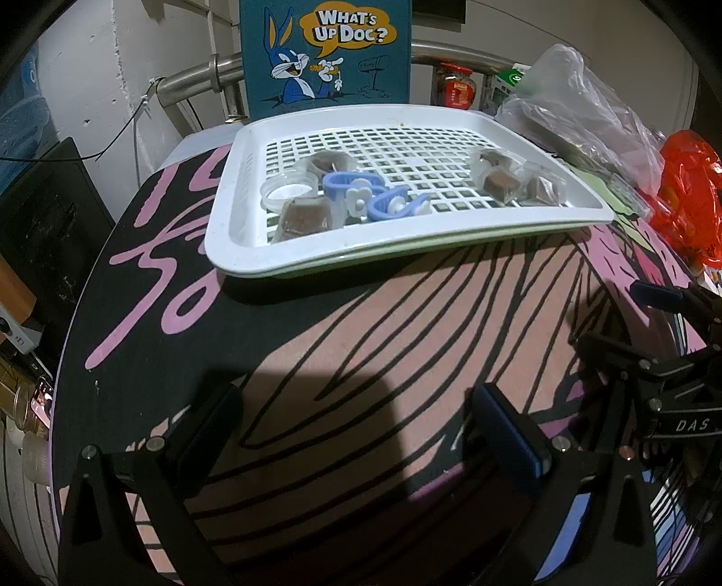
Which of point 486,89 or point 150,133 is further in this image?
point 486,89

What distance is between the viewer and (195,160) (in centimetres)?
26.5

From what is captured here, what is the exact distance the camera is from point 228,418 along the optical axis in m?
0.10

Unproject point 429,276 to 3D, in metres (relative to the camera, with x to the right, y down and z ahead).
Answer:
(0.041, -0.016, 0.155)

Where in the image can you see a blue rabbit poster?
(325, 54)

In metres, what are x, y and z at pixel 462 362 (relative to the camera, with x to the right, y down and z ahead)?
(0.050, 0.028, 0.123)

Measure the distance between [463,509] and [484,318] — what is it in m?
0.10

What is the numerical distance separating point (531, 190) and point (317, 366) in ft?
0.65

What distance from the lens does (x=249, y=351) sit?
0.417 feet

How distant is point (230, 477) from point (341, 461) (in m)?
0.05

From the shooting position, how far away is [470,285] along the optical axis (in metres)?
0.15

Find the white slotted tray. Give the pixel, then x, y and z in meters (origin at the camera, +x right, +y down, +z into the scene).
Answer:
(234, 233), at (-0.065, -0.038, 0.134)

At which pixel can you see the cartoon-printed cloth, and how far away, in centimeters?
[361, 342], 13.0 centimeters

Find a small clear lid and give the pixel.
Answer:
[287, 189]

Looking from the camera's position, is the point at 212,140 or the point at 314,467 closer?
the point at 314,467

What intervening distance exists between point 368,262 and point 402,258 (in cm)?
2.1

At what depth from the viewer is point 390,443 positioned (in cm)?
10.2

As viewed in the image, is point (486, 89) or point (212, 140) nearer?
point (212, 140)

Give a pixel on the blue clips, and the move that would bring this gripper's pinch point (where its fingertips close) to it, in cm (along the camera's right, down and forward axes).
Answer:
(343, 187), offset (-0.8, -10.4, 2.3)

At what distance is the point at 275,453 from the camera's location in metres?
0.10

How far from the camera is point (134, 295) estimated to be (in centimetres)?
14.7

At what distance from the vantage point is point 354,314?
140 millimetres
